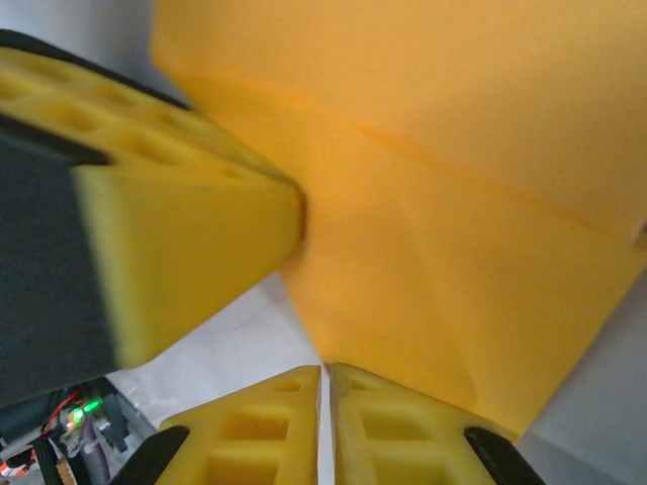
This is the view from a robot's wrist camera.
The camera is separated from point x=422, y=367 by 3.0in.
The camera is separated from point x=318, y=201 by 3.1in.
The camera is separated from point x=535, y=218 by 2.1in.
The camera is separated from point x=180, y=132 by 3.1in.
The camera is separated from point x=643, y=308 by 1.9in.
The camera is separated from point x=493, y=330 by 2.5in.
